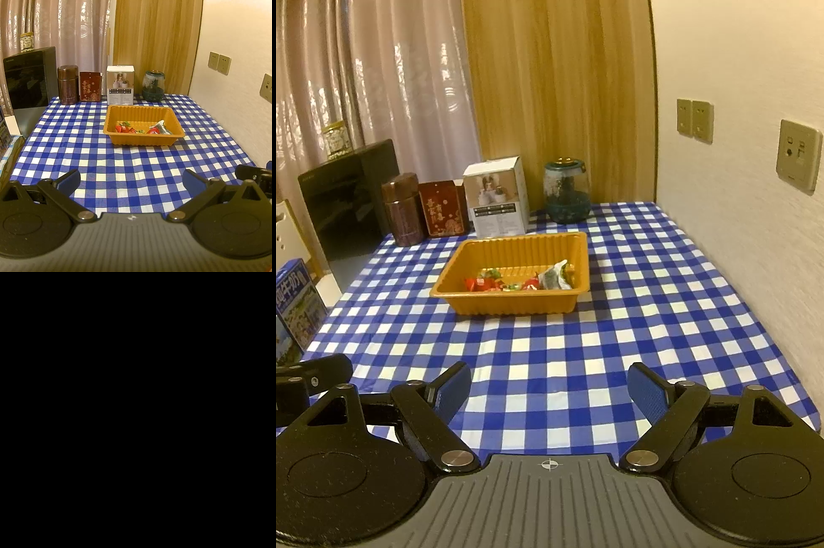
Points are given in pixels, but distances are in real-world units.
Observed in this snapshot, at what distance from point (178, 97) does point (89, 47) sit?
1087 millimetres

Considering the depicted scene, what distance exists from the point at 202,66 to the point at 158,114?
0.451 meters

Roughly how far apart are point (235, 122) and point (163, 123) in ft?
1.115

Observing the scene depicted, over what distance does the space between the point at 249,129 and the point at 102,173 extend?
58.8cm

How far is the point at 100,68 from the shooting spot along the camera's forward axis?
153.8cm

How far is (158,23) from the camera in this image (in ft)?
2.231

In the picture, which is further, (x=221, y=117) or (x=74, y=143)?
(x=221, y=117)

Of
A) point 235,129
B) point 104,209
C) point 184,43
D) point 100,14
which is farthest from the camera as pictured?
point 100,14

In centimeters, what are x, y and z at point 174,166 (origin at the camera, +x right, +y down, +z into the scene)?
(12.3, 9.4, 47.5)

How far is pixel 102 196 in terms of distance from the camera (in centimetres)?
36.6

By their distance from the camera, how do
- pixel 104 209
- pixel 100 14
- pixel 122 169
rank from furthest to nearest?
pixel 100 14
pixel 122 169
pixel 104 209

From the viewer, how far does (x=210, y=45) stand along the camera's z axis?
0.687 m

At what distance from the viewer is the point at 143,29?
0.691 metres

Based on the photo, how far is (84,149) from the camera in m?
0.500

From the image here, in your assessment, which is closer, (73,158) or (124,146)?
(73,158)

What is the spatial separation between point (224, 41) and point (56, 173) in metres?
0.894

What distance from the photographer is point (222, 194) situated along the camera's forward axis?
0.079 m

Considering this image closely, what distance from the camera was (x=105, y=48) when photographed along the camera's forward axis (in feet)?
4.554

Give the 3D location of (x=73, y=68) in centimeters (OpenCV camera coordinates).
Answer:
(-30.4, -33.0, 67.3)

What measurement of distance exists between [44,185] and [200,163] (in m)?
0.492

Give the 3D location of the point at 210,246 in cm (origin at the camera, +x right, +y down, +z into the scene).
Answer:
(2.6, 3.9, 4.0)

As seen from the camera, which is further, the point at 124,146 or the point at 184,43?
the point at 184,43

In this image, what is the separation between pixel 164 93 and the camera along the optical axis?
95.7cm
